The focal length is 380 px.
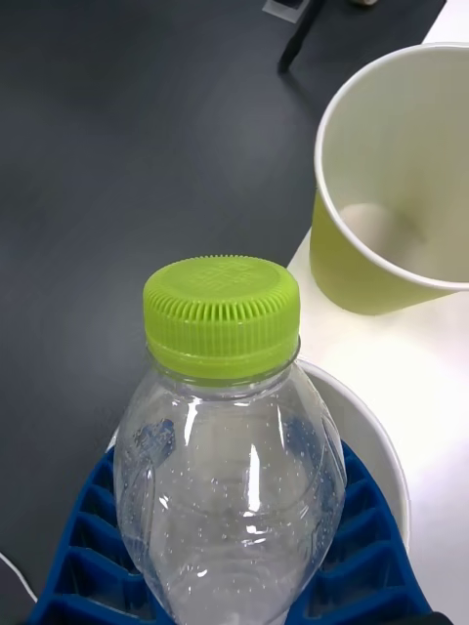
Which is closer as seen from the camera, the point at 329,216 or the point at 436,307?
the point at 329,216

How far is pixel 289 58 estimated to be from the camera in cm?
134.4

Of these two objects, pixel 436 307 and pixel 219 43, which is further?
pixel 219 43

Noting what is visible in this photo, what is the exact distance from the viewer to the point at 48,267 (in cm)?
127.6

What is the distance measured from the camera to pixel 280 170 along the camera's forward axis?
1.313 metres

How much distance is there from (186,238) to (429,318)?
920 mm

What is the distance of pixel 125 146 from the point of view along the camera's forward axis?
1354mm

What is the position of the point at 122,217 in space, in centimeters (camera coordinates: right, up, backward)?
(-37.5, 33.1, -130.2)

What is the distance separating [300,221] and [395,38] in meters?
0.836

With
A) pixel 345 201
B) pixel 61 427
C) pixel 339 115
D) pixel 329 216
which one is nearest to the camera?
pixel 329 216

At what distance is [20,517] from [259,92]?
1.604m

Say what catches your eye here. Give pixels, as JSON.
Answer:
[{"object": "clear plastic bottle", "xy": [230, 479]}]

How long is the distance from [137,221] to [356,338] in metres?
0.998

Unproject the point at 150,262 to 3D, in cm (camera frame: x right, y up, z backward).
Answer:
(-27.1, 17.3, -126.8)

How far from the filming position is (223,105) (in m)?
1.375

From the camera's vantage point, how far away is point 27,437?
1171 mm

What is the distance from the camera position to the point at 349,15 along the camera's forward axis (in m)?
1.455

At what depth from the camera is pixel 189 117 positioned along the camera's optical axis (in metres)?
1.369
